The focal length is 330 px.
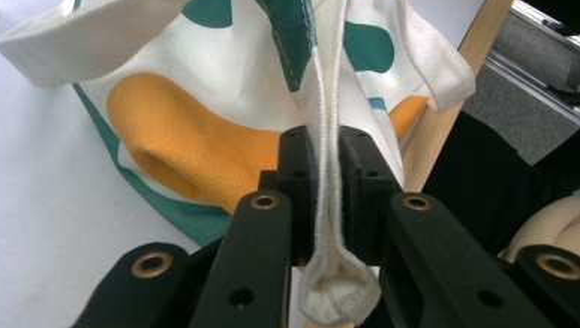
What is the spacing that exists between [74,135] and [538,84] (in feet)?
5.09

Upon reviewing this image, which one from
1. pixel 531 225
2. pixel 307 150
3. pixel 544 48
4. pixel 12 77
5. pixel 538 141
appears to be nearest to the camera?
pixel 307 150

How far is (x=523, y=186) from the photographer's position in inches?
14.64

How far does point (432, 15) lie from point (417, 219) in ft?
1.02

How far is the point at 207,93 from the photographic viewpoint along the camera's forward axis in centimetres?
21.2

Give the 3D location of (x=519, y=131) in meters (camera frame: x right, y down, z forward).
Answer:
(0.825, -0.119, 1.136)

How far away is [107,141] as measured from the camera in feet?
0.66

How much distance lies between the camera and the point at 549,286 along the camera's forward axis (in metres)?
0.05

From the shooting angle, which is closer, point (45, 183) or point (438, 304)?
point (438, 304)

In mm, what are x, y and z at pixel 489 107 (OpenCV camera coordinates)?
(726, -207, 1154)

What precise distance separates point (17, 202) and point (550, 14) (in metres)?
1.57

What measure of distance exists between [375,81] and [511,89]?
125.9 cm

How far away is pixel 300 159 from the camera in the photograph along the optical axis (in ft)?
0.31

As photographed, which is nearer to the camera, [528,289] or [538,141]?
[528,289]

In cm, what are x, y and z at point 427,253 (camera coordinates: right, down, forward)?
(2.6, 1.7, 6.0)

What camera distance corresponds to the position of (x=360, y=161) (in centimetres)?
9.0

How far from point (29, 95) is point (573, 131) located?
157.0 cm

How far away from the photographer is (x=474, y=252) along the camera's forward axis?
0.196 feet

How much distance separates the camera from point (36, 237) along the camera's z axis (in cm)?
18.3

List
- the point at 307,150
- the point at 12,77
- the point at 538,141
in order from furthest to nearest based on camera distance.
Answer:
the point at 538,141 → the point at 12,77 → the point at 307,150

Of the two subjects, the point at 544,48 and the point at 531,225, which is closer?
the point at 531,225

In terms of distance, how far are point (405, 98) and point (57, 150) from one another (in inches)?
9.46

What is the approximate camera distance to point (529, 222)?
340 millimetres
